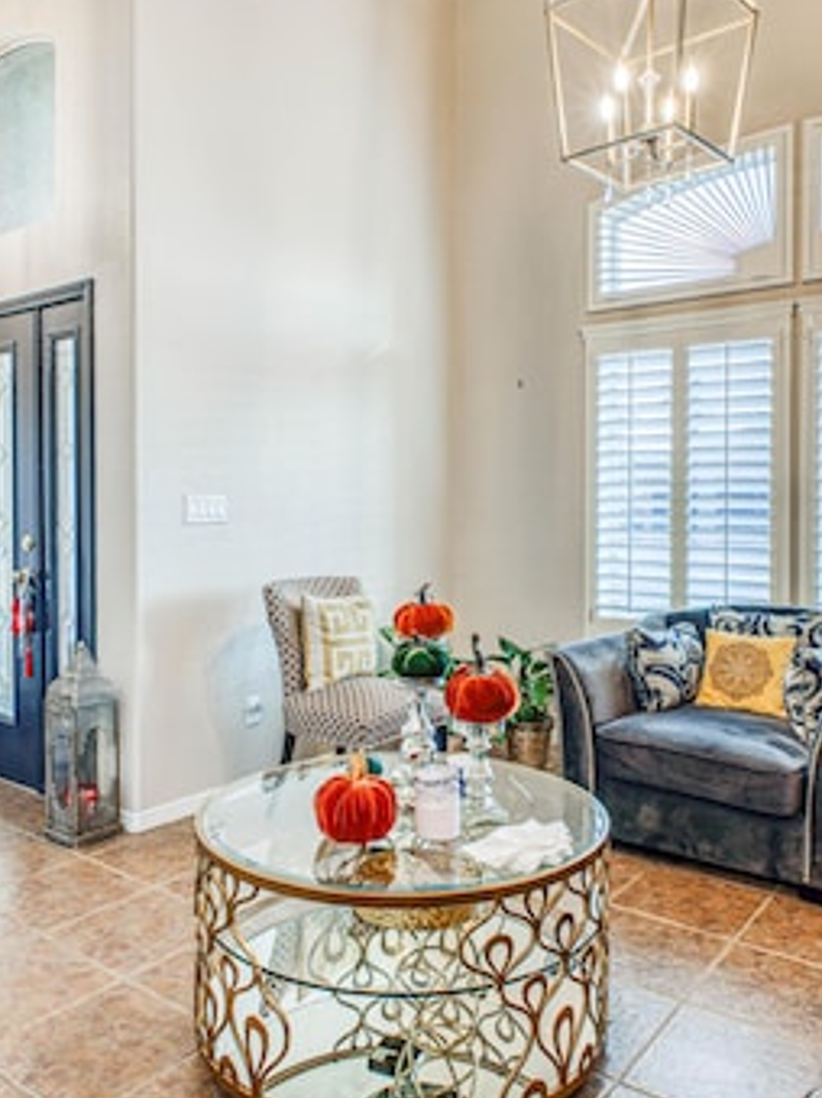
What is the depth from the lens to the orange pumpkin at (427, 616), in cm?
278.1
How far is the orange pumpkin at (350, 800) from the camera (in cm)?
219.7
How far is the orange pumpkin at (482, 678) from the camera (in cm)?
260.4
